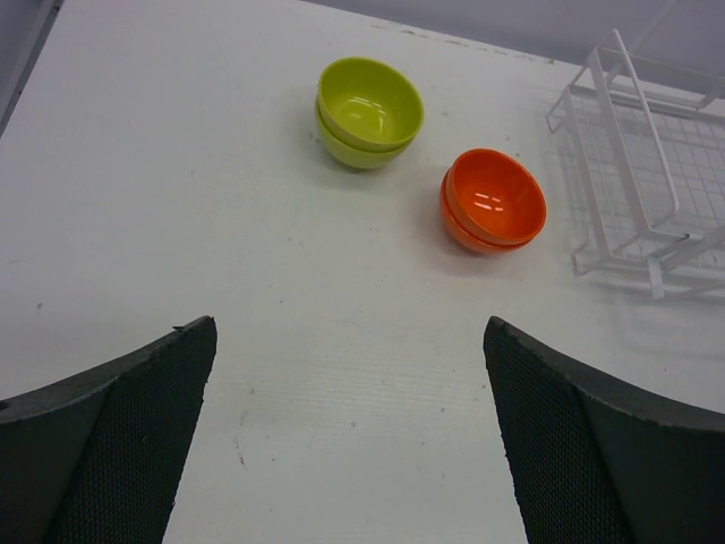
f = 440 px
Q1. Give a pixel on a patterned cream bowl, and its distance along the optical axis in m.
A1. No patterned cream bowl in view, so I can't say.

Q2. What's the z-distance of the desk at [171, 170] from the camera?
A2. The camera is 0.449m from the desk at [171, 170].

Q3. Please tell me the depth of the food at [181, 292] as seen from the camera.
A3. I don't see any food in this image.

